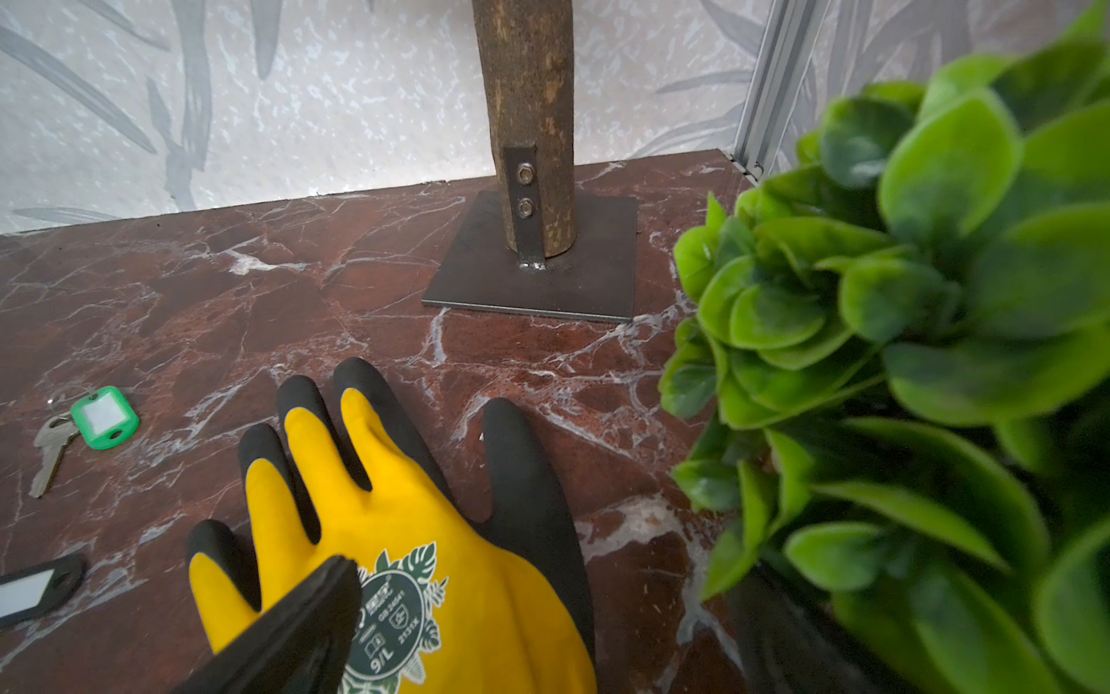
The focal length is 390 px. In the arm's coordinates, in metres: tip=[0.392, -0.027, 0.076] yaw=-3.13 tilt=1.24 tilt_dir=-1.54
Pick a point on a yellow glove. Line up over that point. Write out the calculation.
Yellow glove: pixel (421, 528)
Spot straight below the gripper: (553, 614)
Gap right in the image ≈ -0.047 m
Gap up in the image ≈ 0.025 m
Image right, in the arm's axes = (cos(yaw), sin(yaw)) = (cos(-3.13), sin(-3.13)) = (-1.000, -0.012)
Image up, in the arm's axes = (-sin(yaw), cos(yaw)) = (0.012, -1.000)
Move = gap right × image right + gap up × image up = -0.047 × (-1.000, -0.012) + 0.025 × (0.012, -1.000) = (0.047, -0.024) m
Target = tip + move = (0.392, -0.027) + (0.047, -0.024) = (0.439, -0.051) m
Length of the move = √(0.047² + (-0.024)²) = 0.053 m
Lined up before moving (within 0.02 m)? 0.053 ≥ 0.02, so no
